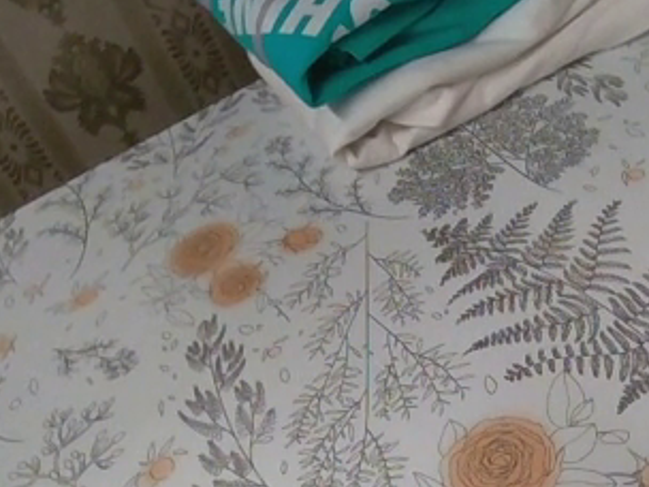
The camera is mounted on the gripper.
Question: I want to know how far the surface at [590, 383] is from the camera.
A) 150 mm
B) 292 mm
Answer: B

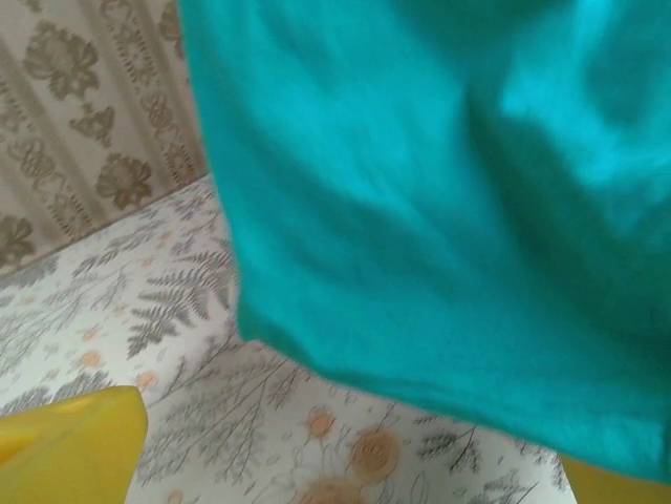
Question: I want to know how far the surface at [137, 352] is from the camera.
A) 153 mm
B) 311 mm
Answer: B

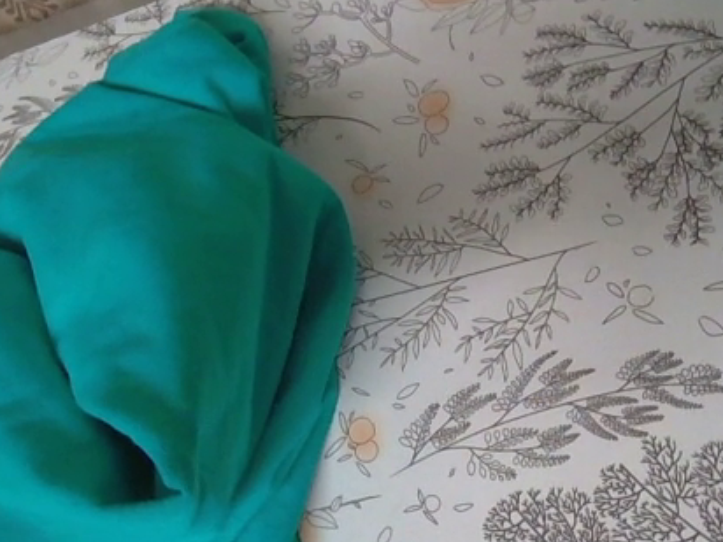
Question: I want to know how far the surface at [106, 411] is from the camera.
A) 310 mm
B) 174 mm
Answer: B

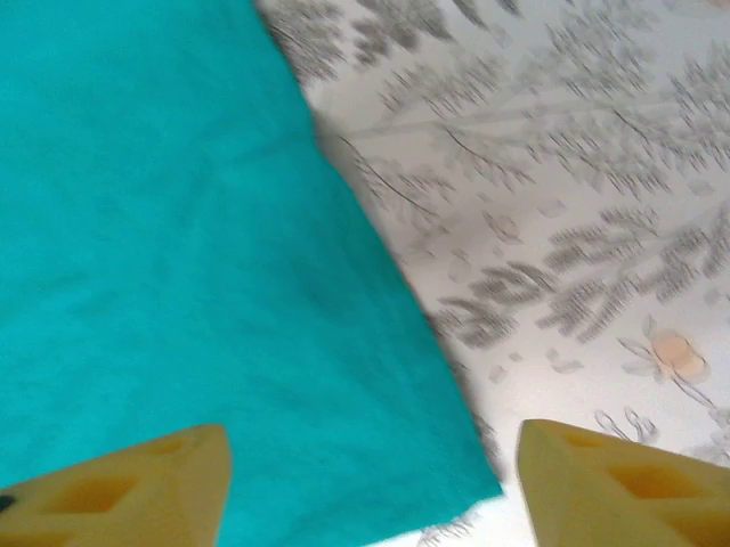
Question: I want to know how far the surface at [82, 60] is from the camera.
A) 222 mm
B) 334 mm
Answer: A

